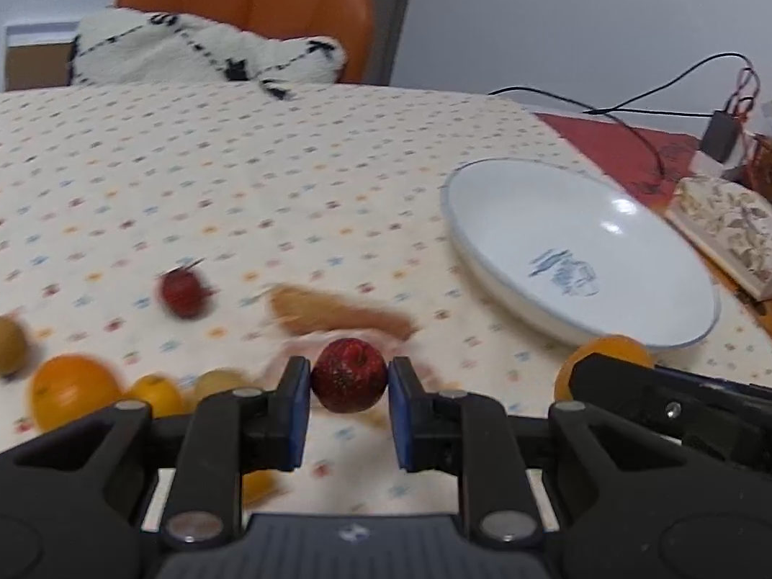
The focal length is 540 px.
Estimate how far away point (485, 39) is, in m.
1.447
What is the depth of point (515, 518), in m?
0.061
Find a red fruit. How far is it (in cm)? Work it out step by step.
Pixel: (183, 293)
Edges: (170, 270), (198, 315)
Size in the image = sqrt((198 - 170)**2 + (315 - 270)**2) = 53 px
Actual size ~ 2.7 cm
Distance from the camera = focal length * actual size / size in the image = 540 * 2.7 / 53 = 27.5 cm
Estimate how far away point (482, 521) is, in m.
0.061
